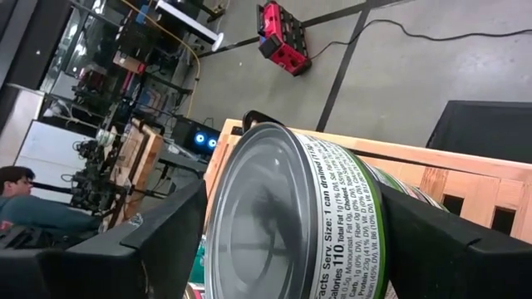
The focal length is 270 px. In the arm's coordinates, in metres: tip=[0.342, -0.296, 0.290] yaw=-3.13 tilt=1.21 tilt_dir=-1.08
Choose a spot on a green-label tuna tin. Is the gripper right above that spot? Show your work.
Green-label tuna tin: pixel (296, 240)
Where the gripper would land: (291, 195)
Error right in the image ~ 0.015 m
Error up in the image ~ -0.024 m
Image right, in the arm's axes = (cos(yaw), sin(yaw)) = (cos(-3.13), sin(-3.13)) = (-1.000, -0.012)
Image up, in the arm's axes = (-sin(yaw), cos(yaw)) = (0.012, -1.000)
Move = error right * image right + error up * image up = 0.015 * (-1.000, -0.012) + (-0.024) * (0.012, -1.000) = (-0.015, 0.024) m
Goal = tip + move = (0.342, -0.296) + (-0.015, 0.024) = (0.327, -0.272) m
Length of the move = sqrt((-0.015)**2 + 0.024**2) = 0.028 m
Lined up (within 0.02 m)? 0.028 >= 0.02, so no
